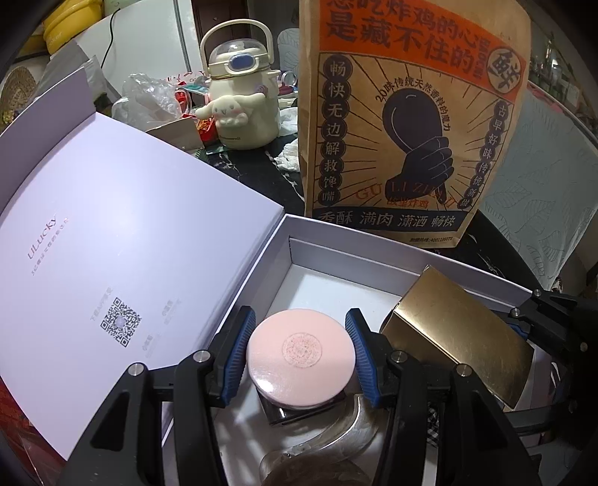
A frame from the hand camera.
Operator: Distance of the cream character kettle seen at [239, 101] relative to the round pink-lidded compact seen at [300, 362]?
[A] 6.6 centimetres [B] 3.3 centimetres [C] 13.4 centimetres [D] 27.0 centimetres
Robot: D
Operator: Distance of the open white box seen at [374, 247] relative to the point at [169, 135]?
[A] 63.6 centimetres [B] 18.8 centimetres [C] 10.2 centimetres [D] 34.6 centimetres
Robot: B
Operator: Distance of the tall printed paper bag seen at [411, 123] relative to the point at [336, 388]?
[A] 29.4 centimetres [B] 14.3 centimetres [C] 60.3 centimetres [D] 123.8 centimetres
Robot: B
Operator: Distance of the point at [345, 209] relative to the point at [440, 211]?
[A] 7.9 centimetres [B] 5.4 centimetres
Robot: A
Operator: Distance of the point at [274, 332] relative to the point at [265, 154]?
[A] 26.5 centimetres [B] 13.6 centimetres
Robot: A
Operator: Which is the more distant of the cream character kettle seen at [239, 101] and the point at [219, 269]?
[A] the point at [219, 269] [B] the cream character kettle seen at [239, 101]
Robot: B
